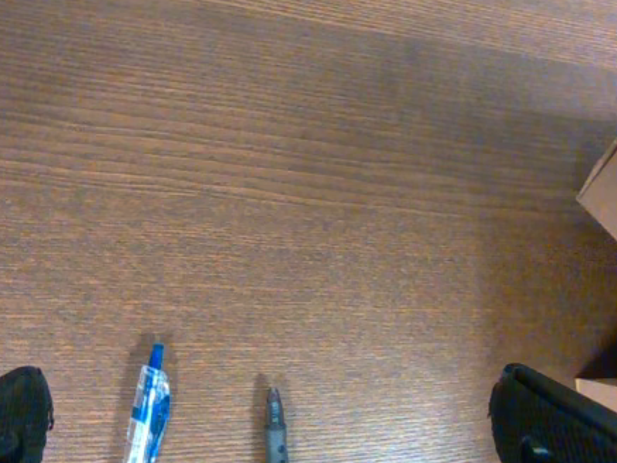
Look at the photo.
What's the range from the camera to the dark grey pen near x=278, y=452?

8.5 inches

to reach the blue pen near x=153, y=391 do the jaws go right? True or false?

false

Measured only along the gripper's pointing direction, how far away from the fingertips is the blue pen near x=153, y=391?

3.2 inches

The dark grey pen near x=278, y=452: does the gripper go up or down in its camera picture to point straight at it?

down

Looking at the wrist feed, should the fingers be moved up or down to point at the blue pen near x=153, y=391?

down

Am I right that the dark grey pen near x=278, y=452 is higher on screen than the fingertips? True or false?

false

